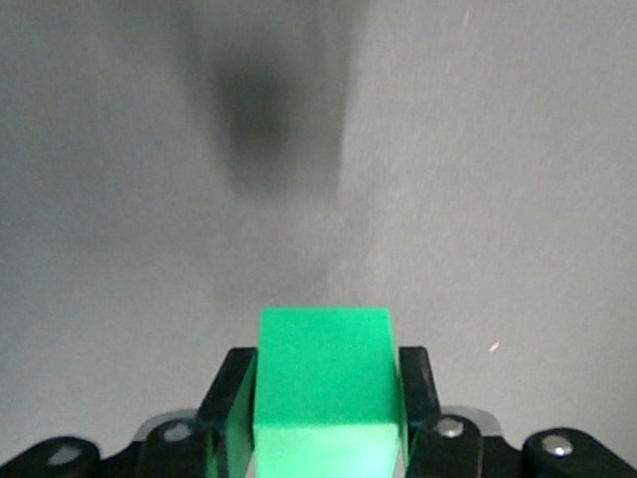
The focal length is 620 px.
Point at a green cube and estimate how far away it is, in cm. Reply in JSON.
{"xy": [328, 391], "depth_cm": 13.9}
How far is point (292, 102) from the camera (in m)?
0.193
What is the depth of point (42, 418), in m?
0.272
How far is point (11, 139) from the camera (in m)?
0.193
